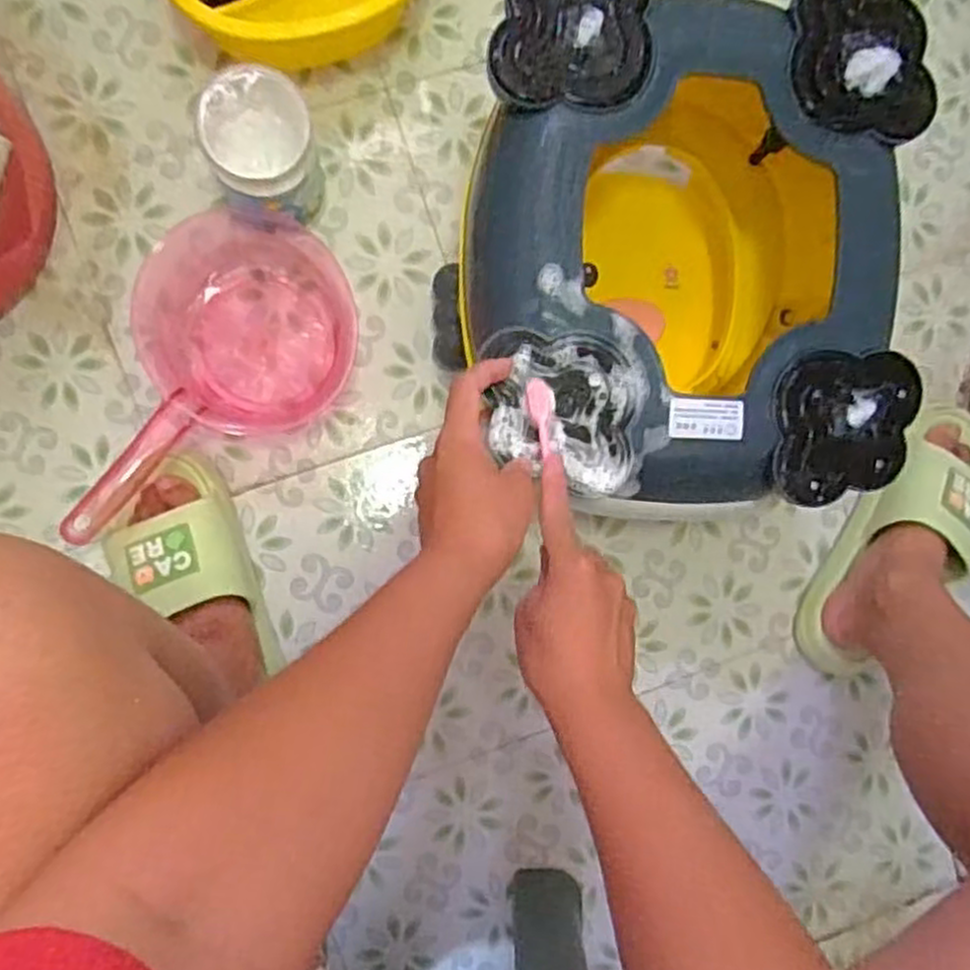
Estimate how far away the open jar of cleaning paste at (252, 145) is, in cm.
61.7
